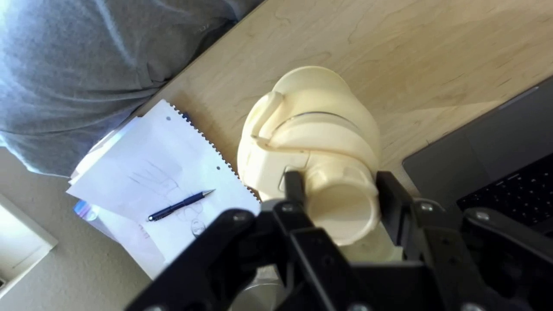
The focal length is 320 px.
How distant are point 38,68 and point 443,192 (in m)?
0.568

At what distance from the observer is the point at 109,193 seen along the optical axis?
1.690 feet

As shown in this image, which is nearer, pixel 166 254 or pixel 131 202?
pixel 131 202

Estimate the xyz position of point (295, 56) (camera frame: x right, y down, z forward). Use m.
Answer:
(0.023, -0.143, 0.453)

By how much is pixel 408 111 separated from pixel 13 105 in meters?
0.498

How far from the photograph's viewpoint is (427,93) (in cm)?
45.9

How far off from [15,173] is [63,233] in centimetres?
14.7

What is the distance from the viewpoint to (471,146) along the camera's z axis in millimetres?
476

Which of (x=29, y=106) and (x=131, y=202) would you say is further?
(x=131, y=202)

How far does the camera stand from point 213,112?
0.497 meters

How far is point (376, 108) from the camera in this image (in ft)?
1.558

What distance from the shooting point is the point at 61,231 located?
0.634 m

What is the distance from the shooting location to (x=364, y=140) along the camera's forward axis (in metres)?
0.172

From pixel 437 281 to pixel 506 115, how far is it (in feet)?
1.575

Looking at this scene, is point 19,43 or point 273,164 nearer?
point 273,164

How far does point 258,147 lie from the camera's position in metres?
0.168

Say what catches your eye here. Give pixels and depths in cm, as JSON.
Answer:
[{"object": "pen", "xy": [181, 204], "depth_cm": 54.4}, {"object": "bottle", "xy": [315, 101], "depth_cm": 18.3}]

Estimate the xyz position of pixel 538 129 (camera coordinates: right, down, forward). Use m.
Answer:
(0.373, -0.039, 0.456)
